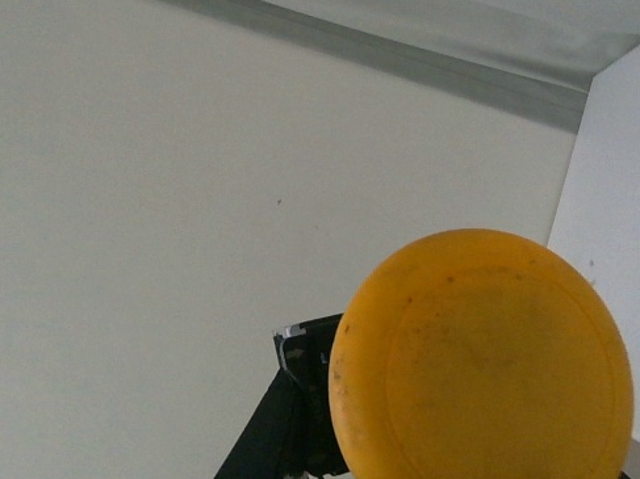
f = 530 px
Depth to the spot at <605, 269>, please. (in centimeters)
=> approx. 61.7 centimeters
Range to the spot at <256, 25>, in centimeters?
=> approx. 78.2 centimeters
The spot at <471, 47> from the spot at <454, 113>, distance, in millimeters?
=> approx. 96 millimeters
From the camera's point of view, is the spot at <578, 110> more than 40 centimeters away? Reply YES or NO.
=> YES
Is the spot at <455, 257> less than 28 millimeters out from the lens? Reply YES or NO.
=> NO
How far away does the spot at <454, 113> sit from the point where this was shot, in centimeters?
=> approx. 79.7 centimeters
